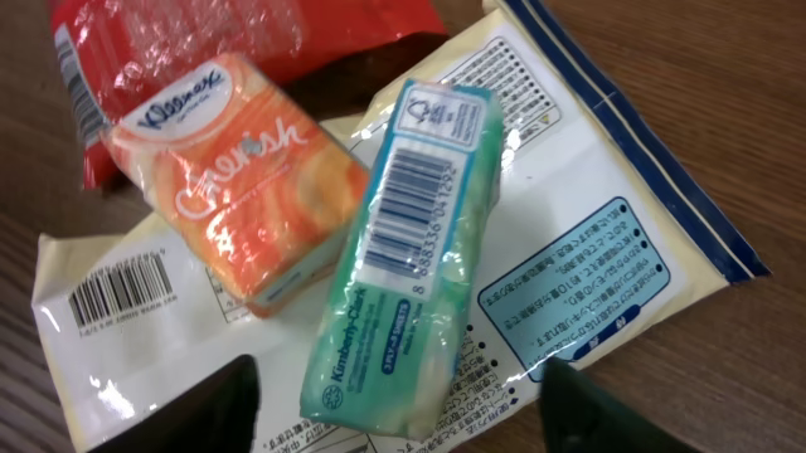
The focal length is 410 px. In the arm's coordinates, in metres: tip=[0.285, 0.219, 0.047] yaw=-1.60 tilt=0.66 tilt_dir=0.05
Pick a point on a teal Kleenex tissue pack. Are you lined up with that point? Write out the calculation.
Teal Kleenex tissue pack: pixel (382, 365)
Going straight down, the gripper lands at: (398, 375)
Error right in the picture ≈ -0.002 m
Error up in the picture ≈ 0.005 m
Picture right, in the arm's axes = (cos(yaw), sin(yaw)) = (cos(-1.60), sin(-1.60)) = (-0.029, -1.000)
Picture up, in the arm's axes = (-sin(yaw), cos(yaw)) = (1.000, -0.029)
Move = error right · picture right + error up · picture up = -0.002 · (-0.029, -1.000) + 0.005 · (1.000, -0.029) = (0.005, 0.002) m
Goal = tip + move = (0.285, 0.219) + (0.005, 0.002) = (0.290, 0.221) m
Distance to move = √(0.005² + 0.002²) = 0.005 m
Lined up (within 0.02 m)? 0.005 < 0.02, so yes
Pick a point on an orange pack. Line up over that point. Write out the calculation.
Orange pack: pixel (249, 180)
Going straight down, the gripper lands at: (398, 375)
Error right in the picture ≈ -0.043 m
Error up in the picture ≈ 0.051 m
Picture right, in the arm's axes = (cos(yaw), sin(yaw)) = (cos(-1.60), sin(-1.60)) = (-0.029, -1.000)
Picture up, in the arm's axes = (-sin(yaw), cos(yaw)) = (1.000, -0.029)
Move = error right · picture right + error up · picture up = -0.043 · (-0.029, -1.000) + 0.051 · (1.000, -0.029) = (0.052, 0.042) m
Goal = tip + move = (0.285, 0.219) + (0.052, 0.042) = (0.337, 0.261) m
Distance to move = √(0.052² + 0.042²) = 0.067 m
Already lined up (within 0.02 m)? 0.067 ≥ 0.02, so no
